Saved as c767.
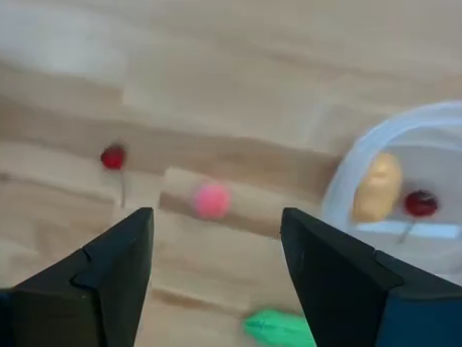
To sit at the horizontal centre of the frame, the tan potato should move left.
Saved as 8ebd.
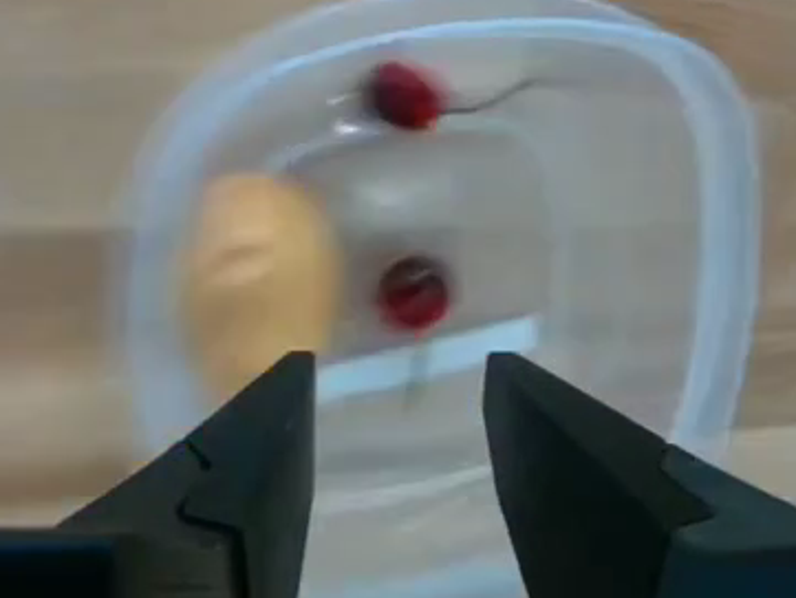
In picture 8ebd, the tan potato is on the left.
